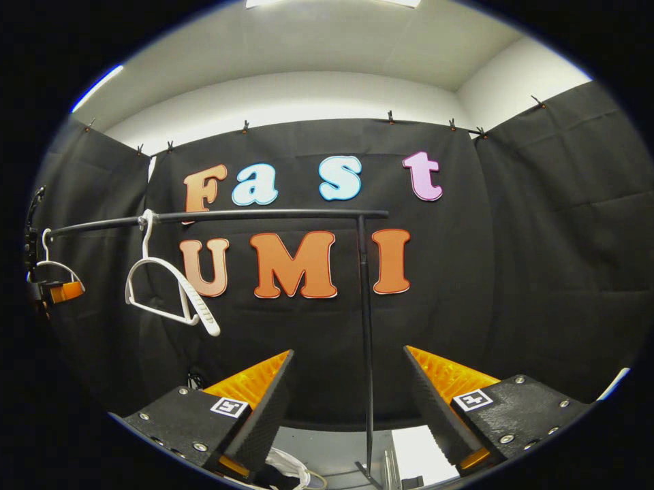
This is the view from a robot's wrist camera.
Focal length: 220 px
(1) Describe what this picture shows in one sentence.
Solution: A gripper with orange fingertips faces a black clothes rack with white hangers, in front of black curtains decorated with colourful letters.
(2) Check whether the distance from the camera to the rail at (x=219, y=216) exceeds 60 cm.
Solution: no
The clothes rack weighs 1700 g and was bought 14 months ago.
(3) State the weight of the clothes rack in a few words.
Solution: It weighs 1700 g.
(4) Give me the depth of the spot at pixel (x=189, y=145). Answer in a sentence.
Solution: It's roughly 114.7 cm from the lens.
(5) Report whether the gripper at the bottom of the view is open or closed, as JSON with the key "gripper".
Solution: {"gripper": "open"}
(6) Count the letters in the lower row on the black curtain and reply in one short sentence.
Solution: There are three letters in the lower row.
